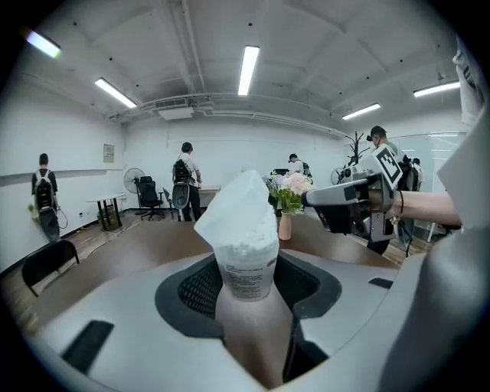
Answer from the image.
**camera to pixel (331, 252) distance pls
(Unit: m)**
0.359 m

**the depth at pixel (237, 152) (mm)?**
3190 mm

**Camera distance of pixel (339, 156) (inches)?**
148.0 in

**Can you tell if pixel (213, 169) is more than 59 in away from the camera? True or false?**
true

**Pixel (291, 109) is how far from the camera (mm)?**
3038 mm

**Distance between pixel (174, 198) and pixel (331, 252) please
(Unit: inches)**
78.4 in

